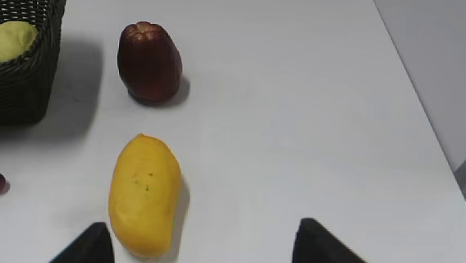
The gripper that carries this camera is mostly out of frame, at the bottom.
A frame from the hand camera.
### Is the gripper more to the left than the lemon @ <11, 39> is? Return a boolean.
False

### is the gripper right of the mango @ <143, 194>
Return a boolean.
True

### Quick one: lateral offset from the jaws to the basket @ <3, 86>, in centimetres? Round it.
17 centimetres left

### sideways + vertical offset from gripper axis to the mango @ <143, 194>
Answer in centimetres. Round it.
4 centimetres left / 7 centimetres down

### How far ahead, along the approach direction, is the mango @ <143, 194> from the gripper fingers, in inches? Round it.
7 inches

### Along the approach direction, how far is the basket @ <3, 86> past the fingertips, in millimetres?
251 millimetres

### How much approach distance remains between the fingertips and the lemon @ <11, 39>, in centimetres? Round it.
33 centimetres

